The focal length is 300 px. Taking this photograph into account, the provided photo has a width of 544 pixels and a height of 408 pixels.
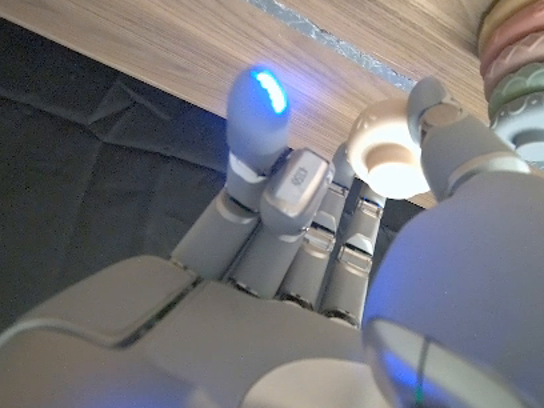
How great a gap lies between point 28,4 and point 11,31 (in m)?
0.120

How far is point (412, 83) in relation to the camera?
297 mm

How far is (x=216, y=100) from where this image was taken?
0.468 m

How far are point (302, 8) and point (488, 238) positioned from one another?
0.905 feet

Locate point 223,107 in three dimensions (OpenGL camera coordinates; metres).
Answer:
(-0.070, 0.134, -0.481)

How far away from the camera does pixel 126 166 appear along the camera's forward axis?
505 millimetres

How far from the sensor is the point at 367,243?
5.27 inches

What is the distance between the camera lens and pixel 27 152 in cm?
49.1

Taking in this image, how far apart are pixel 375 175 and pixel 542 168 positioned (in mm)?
372

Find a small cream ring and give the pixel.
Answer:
(390, 151)

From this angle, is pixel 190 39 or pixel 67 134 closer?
pixel 190 39

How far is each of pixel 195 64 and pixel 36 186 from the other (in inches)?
11.53

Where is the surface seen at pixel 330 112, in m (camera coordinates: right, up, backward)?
(0.079, 0.111, -0.395)

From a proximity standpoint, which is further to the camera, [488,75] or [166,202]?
[166,202]

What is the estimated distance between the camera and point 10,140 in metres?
0.489

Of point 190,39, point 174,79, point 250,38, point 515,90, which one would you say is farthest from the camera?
point 174,79

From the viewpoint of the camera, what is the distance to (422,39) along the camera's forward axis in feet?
0.814

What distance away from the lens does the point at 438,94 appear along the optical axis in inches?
3.84
